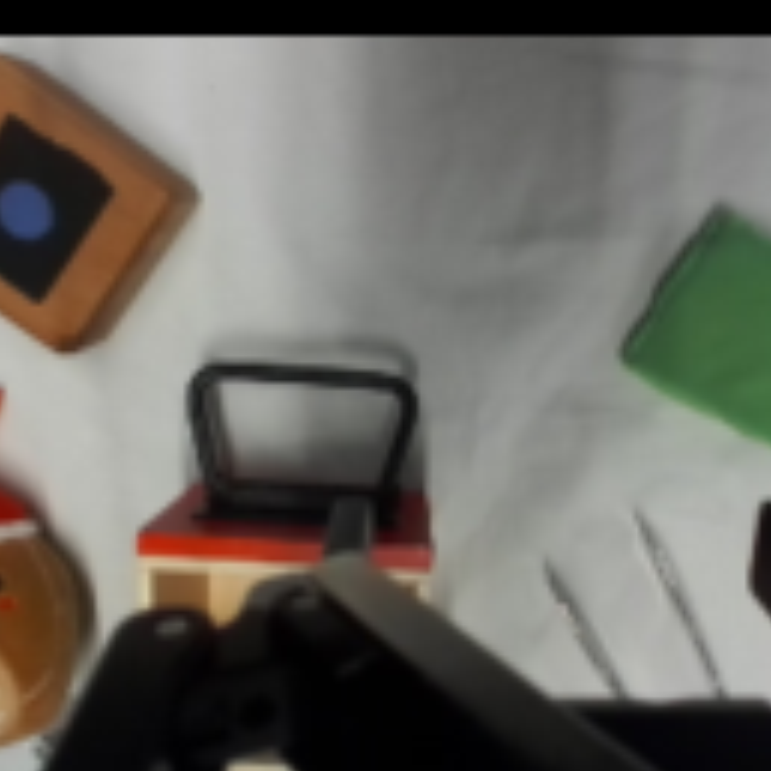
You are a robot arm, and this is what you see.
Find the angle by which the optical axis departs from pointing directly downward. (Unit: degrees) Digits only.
12
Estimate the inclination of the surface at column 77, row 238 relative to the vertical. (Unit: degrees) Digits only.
89
